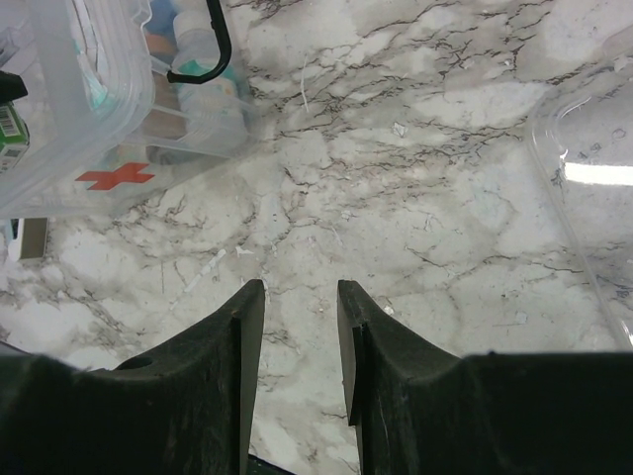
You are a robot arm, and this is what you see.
(1) Would you say the kit at (79, 129) is behind the point at (437, 123), depth-wise, from the camera's view?
(A) Yes
(B) No
Solution: B
(2) Report the depth value at the point at (427, 38).
(A) 248 millimeters
(B) 53 millimeters
(C) 115 millimeters
(D) 24 millimeters
Solution: A
(3) Please identify which of the point at (213, 132) and the point at (155, 85) is nearest the camera.
(A) the point at (213, 132)
(B) the point at (155, 85)
Solution: B
